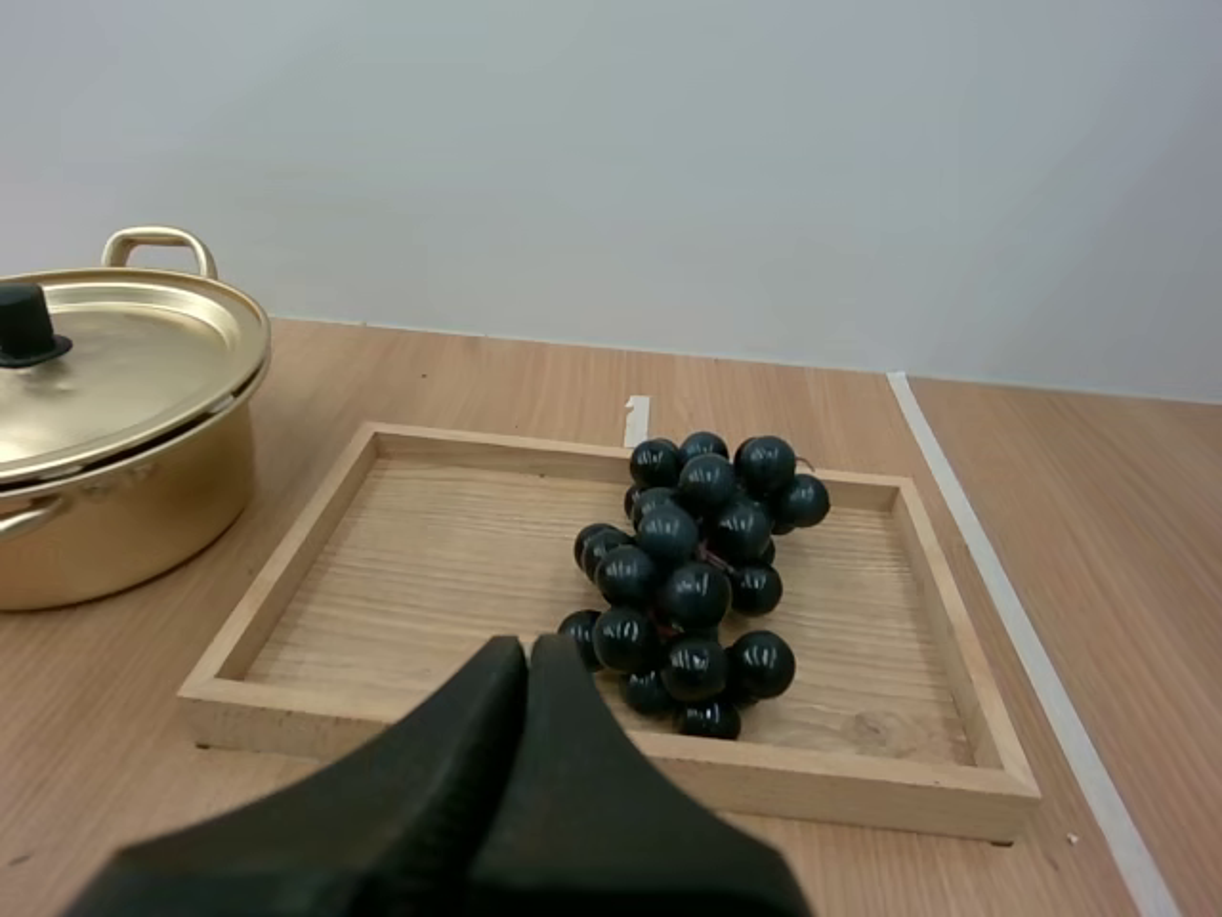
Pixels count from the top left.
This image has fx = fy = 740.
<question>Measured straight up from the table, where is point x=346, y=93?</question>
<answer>14.2 centimeters</answer>
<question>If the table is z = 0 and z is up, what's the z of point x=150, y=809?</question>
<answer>0.0 centimeters</answer>
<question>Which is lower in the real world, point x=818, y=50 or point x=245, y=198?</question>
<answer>point x=245, y=198</answer>
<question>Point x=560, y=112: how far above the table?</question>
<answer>14.0 centimeters</answer>
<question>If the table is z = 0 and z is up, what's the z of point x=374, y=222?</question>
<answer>7.0 centimeters</answer>
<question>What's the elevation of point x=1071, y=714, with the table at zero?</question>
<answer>0.0 centimeters</answer>
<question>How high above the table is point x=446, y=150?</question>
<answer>11.6 centimeters</answer>
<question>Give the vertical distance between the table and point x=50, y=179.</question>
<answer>8.1 centimeters</answer>
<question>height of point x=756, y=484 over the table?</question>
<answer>5.4 centimeters</answer>
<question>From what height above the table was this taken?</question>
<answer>22.0 centimeters</answer>
